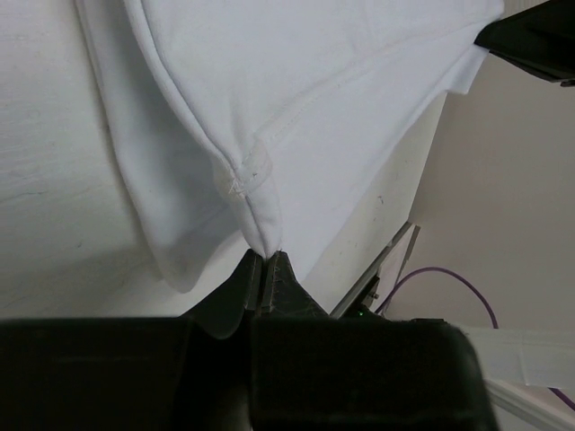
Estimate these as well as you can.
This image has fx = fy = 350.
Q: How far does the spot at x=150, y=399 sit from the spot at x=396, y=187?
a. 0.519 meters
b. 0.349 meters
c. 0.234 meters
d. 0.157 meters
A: a
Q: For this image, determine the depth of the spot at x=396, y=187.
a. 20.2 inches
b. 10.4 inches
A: a
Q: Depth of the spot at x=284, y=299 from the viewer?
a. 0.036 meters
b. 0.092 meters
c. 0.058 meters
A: b
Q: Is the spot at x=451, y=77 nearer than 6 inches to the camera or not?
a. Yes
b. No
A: b
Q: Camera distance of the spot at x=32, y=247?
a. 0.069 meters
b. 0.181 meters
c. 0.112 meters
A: c
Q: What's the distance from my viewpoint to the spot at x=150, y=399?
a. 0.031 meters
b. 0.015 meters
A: a
